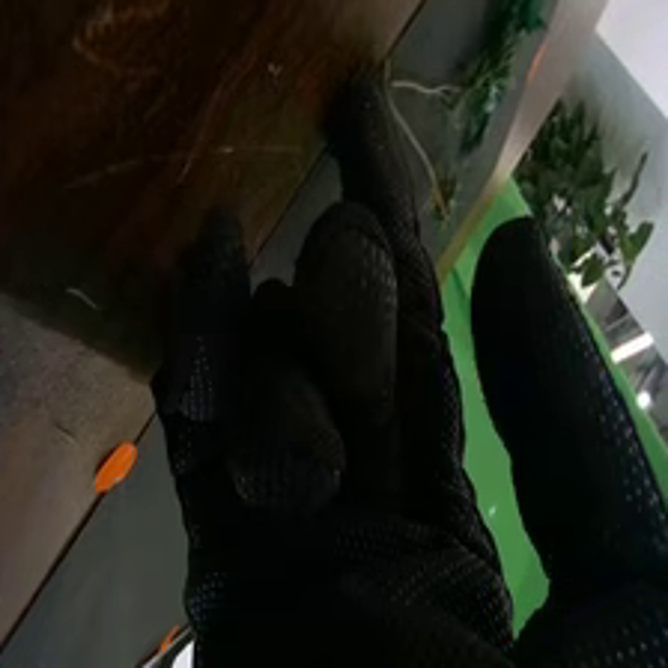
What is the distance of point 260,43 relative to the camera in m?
0.08

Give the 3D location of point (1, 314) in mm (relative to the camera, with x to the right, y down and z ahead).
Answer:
(-65, -2, 65)

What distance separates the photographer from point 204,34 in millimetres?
68

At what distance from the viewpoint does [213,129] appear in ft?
0.27

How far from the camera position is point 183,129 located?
2.94 inches

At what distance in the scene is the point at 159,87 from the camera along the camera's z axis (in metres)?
0.07

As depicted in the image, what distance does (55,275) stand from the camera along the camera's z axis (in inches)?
2.72

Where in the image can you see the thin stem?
[416, 141]

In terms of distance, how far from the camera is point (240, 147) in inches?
3.56

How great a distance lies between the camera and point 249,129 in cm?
9.0
